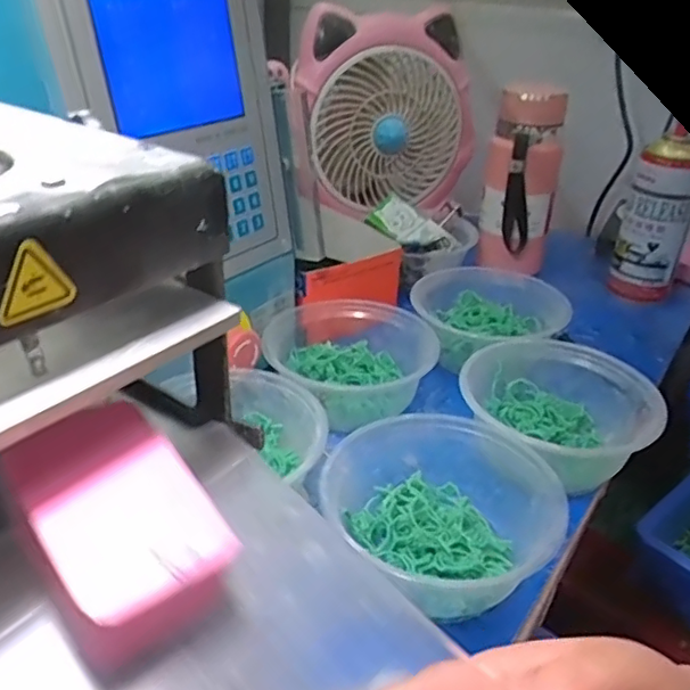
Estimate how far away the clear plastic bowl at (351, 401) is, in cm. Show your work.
Edge pixels: (261, 350), (440, 350)
Physical size ≈ 14.4 cm
Size in pixels = 440 - 261 = 179 px
Focal length ≈ 660 px
Distance from the camera = focal length × physical size / size in pixels = 660 × 14.4 / 179 = 53.1 cm
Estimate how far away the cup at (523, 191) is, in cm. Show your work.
Edge pixels: (537, 84), (506, 269)
Physical size ≈ 20.9 cm
Size in pixels = √((537 - 506)² + (269 - 84)²) = 188 px
Distance from the camera = focal length × physical size / size in pixels = 660 × 20.9 / 188 = 73.4 cm
